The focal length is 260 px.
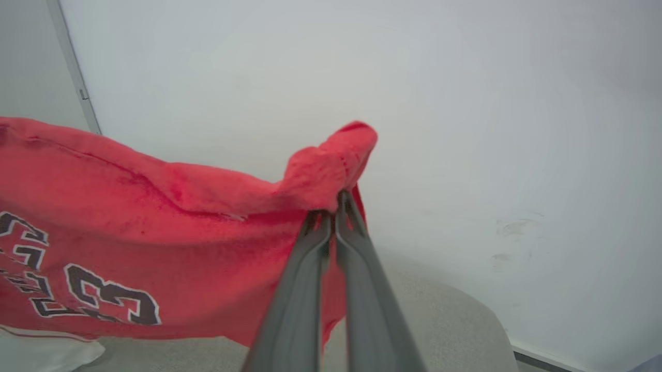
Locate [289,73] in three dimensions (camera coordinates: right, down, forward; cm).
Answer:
(-9.3, -25.9, 58.5)

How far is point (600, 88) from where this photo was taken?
1.410 ft

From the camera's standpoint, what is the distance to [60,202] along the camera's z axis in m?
0.114

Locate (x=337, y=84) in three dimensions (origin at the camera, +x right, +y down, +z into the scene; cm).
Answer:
(1.7, -22.4, 56.5)

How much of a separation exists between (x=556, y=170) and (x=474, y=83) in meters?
0.259

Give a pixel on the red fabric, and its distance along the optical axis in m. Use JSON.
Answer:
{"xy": [130, 217], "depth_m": 0.114}

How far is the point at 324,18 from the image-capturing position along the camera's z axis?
0.513 m

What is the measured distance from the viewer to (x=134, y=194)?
0.115m

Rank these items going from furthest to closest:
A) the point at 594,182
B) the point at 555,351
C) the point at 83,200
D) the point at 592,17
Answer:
the point at 555,351
the point at 594,182
the point at 592,17
the point at 83,200

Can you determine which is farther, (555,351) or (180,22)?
(555,351)

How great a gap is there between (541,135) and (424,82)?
0.257 metres

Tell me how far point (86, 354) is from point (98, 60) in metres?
0.815

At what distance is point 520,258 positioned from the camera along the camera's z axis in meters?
0.630

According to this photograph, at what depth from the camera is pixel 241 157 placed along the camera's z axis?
0.734 metres

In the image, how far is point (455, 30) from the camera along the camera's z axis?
45.9 centimetres

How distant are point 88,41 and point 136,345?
86.7 cm

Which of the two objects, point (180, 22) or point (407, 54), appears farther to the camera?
point (180, 22)

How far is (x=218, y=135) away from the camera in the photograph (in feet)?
2.367
